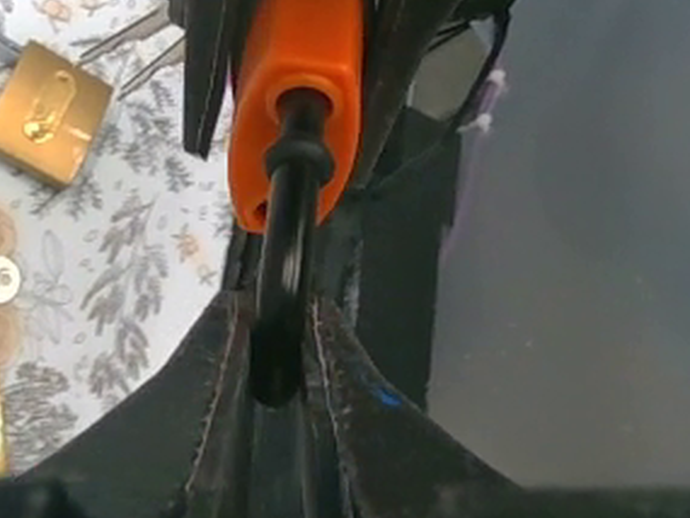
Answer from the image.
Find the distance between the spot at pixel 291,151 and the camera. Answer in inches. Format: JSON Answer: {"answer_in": 5.4}
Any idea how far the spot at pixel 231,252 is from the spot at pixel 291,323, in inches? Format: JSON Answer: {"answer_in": 13.5}
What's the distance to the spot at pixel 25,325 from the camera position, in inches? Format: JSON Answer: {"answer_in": 15.7}
